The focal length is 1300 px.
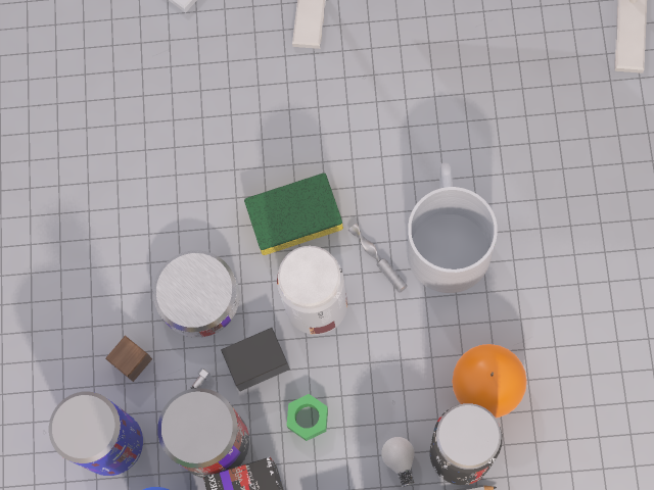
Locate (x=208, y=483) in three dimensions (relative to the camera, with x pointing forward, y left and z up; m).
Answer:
(1.219, 0.111, -0.224)

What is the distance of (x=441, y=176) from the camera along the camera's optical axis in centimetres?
129.0

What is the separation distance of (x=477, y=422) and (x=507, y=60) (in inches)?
17.15

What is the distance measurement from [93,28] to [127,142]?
0.141 metres

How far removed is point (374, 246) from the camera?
1.338m

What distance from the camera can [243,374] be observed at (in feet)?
4.206

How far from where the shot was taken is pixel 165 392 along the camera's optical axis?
131.6cm

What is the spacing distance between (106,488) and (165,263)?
0.758 feet

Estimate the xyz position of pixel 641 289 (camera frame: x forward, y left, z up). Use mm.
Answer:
(1321, -319, -45)

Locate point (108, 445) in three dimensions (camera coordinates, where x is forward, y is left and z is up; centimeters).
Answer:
(118.3, 19.8, -18.2)

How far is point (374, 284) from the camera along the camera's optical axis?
52.60 inches

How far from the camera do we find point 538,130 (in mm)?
1373

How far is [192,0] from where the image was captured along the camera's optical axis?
1422 millimetres

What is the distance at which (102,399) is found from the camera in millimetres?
1194

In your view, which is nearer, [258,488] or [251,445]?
[258,488]

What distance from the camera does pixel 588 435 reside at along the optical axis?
1283 millimetres

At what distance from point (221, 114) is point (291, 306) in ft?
0.896

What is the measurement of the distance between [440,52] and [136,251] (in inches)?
15.32

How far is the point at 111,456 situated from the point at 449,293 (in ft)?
1.236
